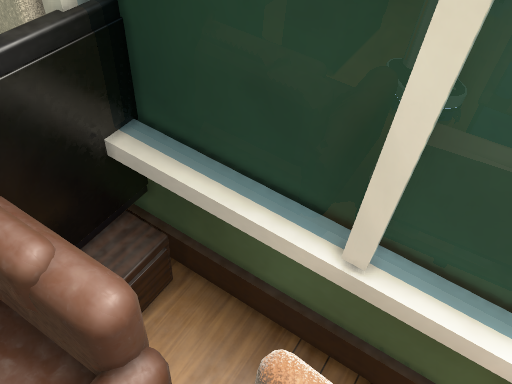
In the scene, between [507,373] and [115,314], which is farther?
[507,373]

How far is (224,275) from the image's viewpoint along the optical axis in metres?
1.851

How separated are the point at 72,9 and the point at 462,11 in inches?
38.47

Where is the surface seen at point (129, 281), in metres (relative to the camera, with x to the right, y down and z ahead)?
(-0.462, 0.327, 1.617)

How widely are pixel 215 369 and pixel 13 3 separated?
1.387m

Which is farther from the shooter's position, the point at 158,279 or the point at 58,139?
the point at 158,279

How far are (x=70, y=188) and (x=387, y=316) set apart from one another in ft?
3.675

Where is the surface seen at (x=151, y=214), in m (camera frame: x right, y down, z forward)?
(-0.464, 0.100, 1.967)

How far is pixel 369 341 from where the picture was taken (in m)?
1.623

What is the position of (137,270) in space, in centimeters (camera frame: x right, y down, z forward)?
(-43.7, 28.9, 163.2)

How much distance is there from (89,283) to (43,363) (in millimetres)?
446

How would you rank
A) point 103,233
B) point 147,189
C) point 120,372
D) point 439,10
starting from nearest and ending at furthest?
1. point 439,10
2. point 120,372
3. point 103,233
4. point 147,189

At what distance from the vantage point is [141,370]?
1056 mm

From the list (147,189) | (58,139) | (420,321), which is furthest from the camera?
(147,189)

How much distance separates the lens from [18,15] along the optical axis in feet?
3.928

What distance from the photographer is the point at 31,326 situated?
1.277 meters

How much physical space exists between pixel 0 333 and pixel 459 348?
1.245 meters

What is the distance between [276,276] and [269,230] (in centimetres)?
49.6

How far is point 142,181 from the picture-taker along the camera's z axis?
1772 mm

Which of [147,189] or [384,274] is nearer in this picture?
[384,274]

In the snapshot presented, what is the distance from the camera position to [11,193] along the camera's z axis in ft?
4.055

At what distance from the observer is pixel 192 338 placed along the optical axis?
178.4 centimetres

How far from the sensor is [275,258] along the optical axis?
1632mm
